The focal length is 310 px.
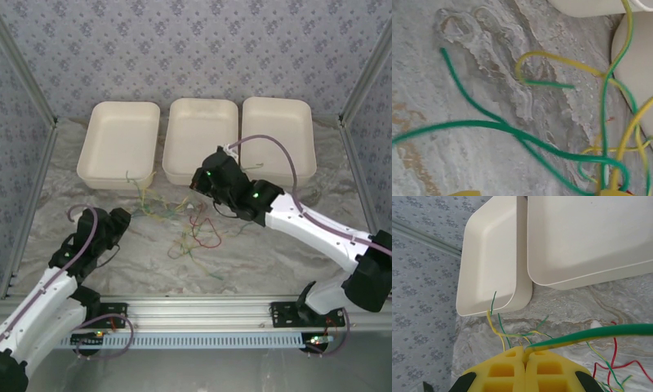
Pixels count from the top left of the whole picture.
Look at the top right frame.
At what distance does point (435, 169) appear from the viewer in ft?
0.605

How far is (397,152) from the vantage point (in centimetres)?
16.9

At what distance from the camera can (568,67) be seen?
0.272 metres

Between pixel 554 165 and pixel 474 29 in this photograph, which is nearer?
pixel 474 29

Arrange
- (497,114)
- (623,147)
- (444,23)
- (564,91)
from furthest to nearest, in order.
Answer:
(623,147)
(564,91)
(497,114)
(444,23)

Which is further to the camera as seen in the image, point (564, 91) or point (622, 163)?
point (622, 163)

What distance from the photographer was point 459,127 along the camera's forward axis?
0.643 ft

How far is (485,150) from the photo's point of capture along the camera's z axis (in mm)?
210

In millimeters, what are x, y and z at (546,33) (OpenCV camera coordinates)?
(20, -53, 252)

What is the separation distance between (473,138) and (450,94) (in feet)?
0.109

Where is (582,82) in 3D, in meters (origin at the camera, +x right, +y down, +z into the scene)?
(0.057, -0.014, 0.287)

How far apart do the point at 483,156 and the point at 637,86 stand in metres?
0.174

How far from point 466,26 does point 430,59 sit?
0.034 metres

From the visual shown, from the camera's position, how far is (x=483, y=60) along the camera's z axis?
0.208 m

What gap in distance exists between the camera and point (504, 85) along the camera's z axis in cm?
22.1

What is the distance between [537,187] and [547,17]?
0.138m

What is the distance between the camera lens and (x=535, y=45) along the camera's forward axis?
24.3 cm
